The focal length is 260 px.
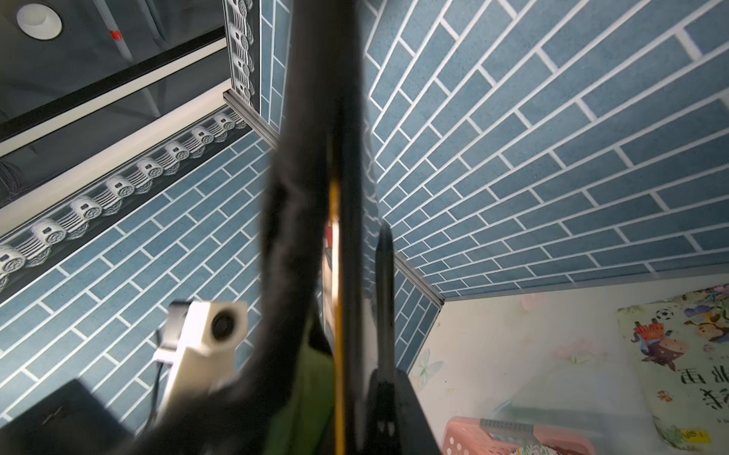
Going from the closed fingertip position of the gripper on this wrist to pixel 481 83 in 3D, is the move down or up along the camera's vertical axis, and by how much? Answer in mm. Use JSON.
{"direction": "up", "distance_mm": 266}

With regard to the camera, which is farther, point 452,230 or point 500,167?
point 452,230

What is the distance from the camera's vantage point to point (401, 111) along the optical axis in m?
0.496

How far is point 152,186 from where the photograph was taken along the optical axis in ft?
2.104

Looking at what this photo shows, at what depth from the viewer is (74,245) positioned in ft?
1.812

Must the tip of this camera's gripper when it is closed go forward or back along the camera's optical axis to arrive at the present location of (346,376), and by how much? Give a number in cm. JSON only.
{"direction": "back", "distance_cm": 2.8}

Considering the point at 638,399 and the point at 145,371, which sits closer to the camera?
the point at 638,399

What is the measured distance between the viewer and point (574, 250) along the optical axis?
486 mm

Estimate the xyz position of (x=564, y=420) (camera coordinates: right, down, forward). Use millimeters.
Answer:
(287, 253, 374)

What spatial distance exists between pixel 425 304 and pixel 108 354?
32.07 inches

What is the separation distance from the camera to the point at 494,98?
1.282 ft

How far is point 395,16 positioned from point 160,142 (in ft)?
2.157

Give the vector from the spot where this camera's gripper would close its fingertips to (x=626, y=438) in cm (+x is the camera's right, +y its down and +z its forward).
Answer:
(31.5, 18.1, 21.6)

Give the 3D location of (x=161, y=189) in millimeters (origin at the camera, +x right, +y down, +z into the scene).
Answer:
(-525, -110, 648)

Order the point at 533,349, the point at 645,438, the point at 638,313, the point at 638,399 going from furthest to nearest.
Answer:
the point at 533,349 > the point at 638,313 > the point at 638,399 > the point at 645,438

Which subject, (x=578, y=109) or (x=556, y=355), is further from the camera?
(x=556, y=355)

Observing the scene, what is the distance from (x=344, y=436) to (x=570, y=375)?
504mm

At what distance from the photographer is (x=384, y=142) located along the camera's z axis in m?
0.574

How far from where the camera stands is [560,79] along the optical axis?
13.09 inches

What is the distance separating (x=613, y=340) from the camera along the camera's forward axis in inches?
15.56

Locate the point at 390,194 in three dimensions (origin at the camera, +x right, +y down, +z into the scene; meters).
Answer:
(0.060, -0.102, 0.681)

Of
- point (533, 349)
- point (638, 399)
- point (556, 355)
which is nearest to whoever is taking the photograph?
point (638, 399)

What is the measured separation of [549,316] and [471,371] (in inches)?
7.68

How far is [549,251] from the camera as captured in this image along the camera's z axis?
1.702 ft

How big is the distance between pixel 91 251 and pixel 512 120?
87.3cm

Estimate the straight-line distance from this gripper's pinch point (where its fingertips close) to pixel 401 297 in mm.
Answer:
775

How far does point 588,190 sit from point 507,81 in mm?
205
